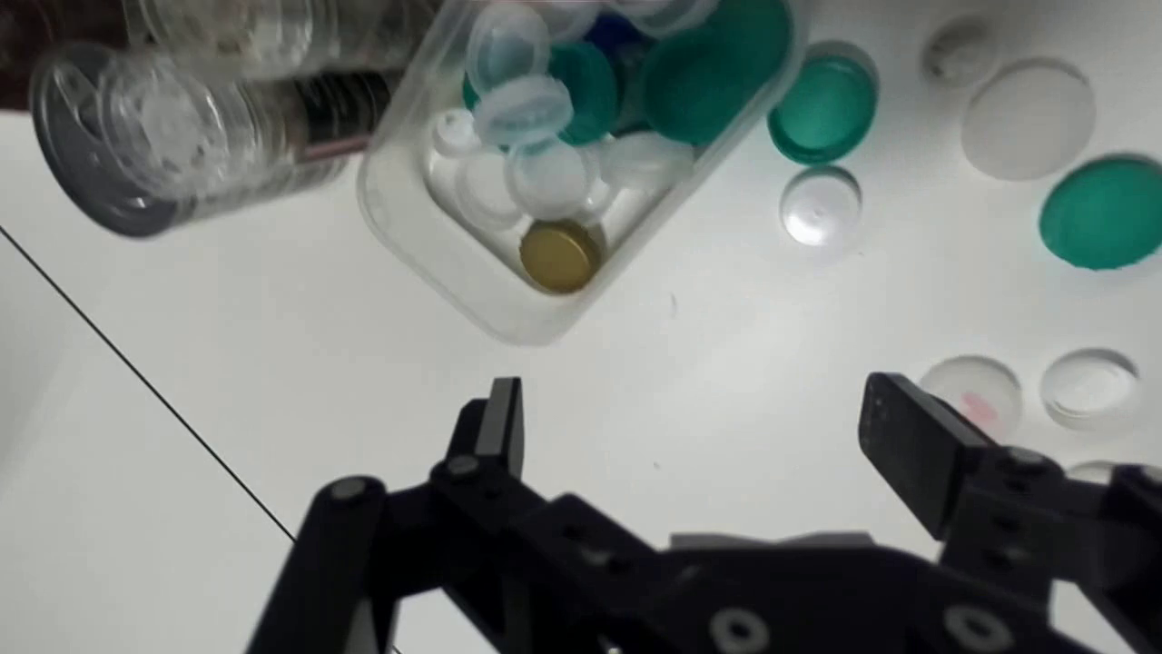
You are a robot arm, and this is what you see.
Operator: To grasp the white cap @ column 822, row 207, what opening width is needed?
Robot: roughly 0.032 meters
Operator: Please give distance of the white cap @ column 822, row 207 from the translucent disc @ column 1029, row 119.
Robot: roughly 0.075 meters
Operator: Please tell me whether the translucent disc @ column 1029, row 119 or the bowl @ column 445, row 259 is farther from the camera.
Robot: the bowl
Operator: What is the depth value of the white cap @ column 822, row 207?
Robot: roughly 0.261 meters
